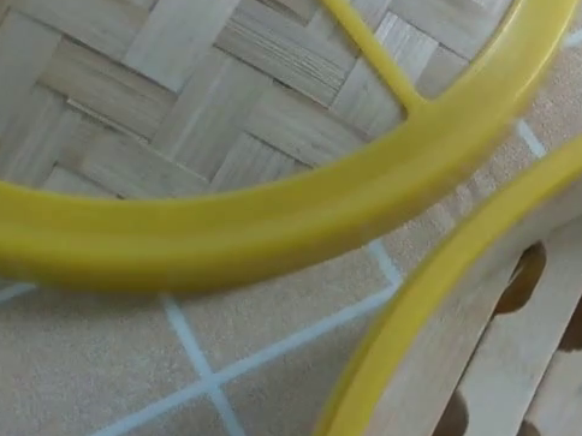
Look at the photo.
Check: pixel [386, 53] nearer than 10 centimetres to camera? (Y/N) N
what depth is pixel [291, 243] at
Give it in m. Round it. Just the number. 0.23
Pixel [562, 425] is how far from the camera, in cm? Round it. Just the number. 20
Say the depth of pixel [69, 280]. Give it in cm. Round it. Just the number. 23
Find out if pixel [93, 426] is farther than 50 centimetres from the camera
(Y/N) N
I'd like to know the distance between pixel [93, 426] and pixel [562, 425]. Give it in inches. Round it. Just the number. 4
